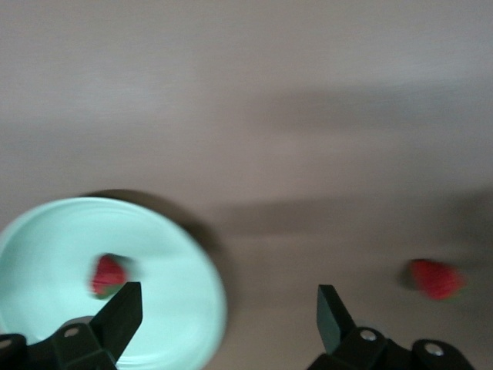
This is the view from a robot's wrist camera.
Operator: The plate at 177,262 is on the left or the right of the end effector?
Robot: Easy: left.
